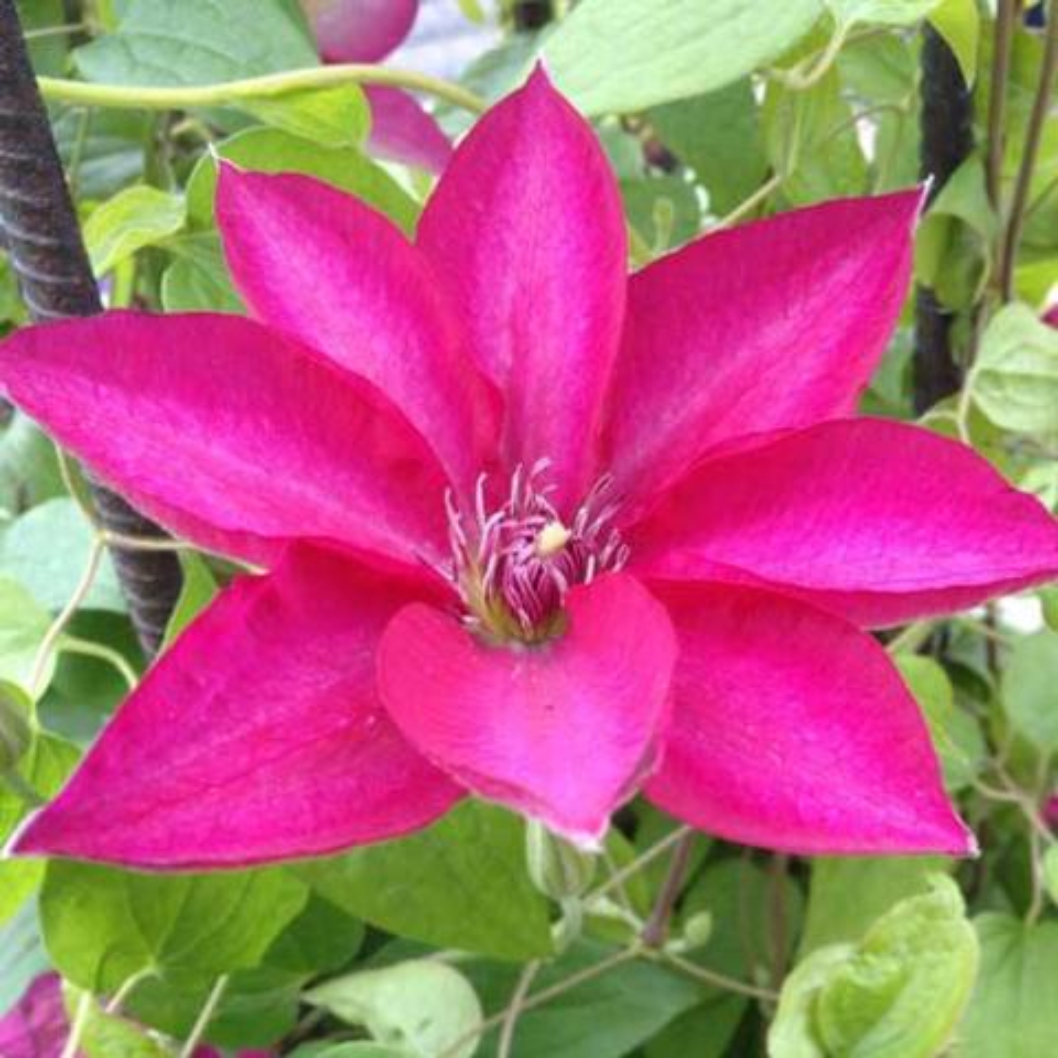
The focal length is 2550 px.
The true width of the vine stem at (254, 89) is 0.003 meters.
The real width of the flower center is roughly 0.025 meters.
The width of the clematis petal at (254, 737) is 0.031 meters.
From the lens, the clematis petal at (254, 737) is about 0.303 meters away.
